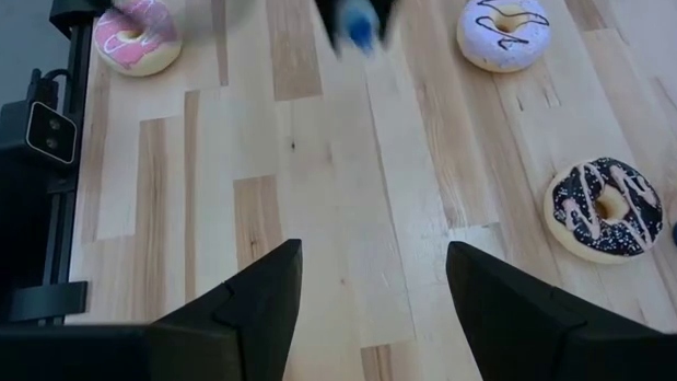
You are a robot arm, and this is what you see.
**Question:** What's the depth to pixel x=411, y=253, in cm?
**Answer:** 28.9 centimetres from the camera.

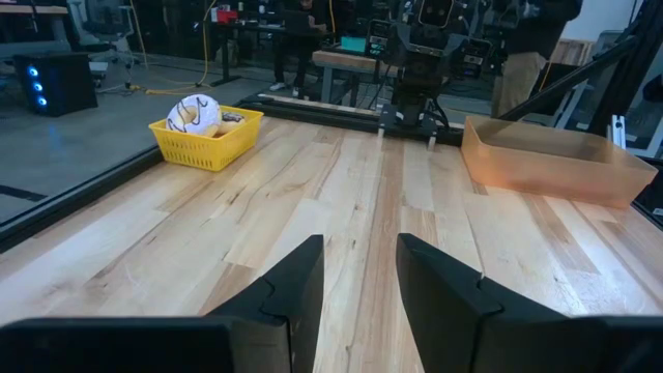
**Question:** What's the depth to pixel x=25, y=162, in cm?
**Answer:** 209.0 centimetres from the camera.

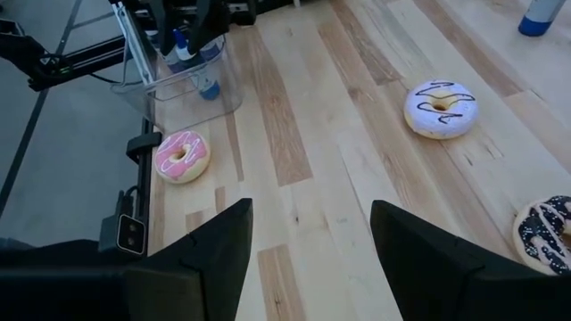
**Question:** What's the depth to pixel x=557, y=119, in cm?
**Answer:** 34.3 centimetres from the camera.

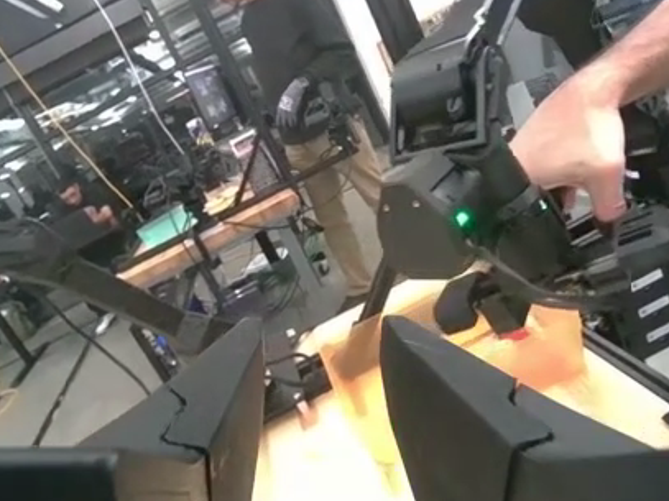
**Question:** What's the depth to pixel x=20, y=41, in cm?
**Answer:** 363.5 centimetres from the camera.

